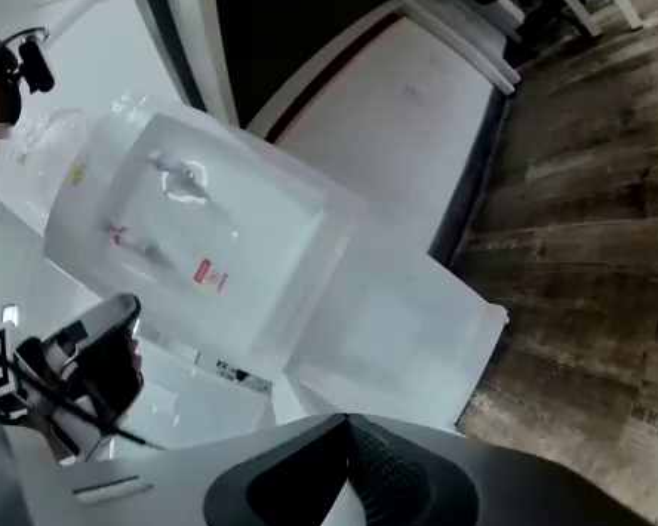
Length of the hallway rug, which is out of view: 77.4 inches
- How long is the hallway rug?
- 77.4 inches
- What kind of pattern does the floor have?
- Wood-grain planks.
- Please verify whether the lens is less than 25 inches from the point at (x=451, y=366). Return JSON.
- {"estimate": true}
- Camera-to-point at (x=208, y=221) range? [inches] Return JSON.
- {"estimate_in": 11.8}
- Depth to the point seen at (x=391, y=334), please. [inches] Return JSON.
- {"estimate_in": 14.2}
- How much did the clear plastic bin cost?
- Can't tell from the photo.
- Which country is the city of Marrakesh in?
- Morocco
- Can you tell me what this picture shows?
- A tilted wrist-camera view shows a translucent bin holding a couple of small items on a white surface, with another gripper at the left and a dark wood-look floor at the right.
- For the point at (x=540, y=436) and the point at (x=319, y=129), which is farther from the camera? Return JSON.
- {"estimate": "point at (x=319, y=129)"}
